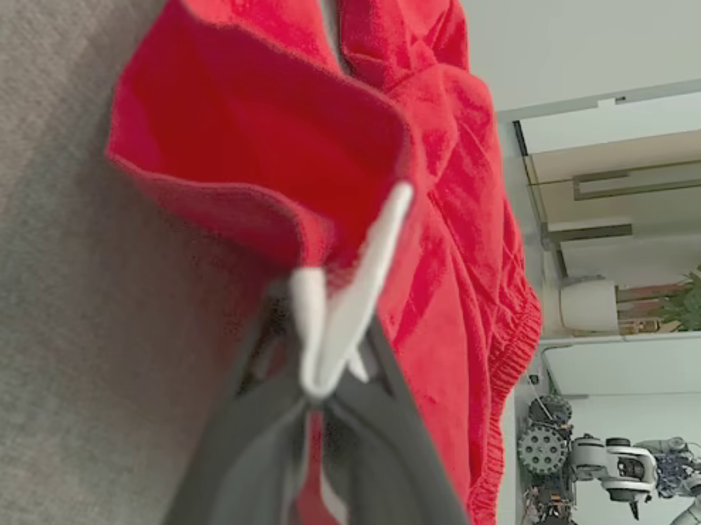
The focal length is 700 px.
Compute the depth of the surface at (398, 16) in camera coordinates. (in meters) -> 0.227 meters or so.
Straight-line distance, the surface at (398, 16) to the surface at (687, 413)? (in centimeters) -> Approximately 363.4 centimeters.
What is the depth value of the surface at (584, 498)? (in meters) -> 3.142 meters.
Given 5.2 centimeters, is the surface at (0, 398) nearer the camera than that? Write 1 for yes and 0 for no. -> 0
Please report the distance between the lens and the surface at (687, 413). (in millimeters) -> Roughly 3405 millimeters from the viewpoint.
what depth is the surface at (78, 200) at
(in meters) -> Close to 0.127 meters.
